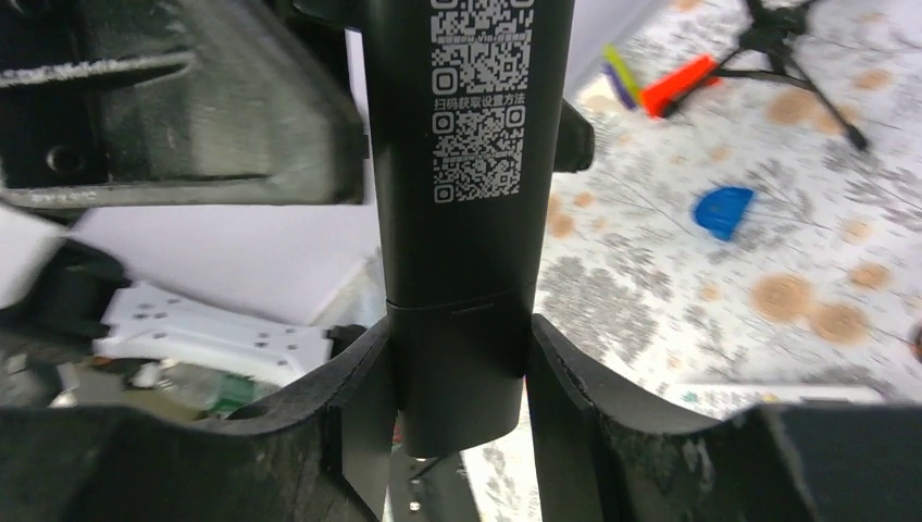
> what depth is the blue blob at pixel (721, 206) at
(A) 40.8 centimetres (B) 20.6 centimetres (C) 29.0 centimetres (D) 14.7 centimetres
A
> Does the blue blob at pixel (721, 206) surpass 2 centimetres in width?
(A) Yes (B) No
A
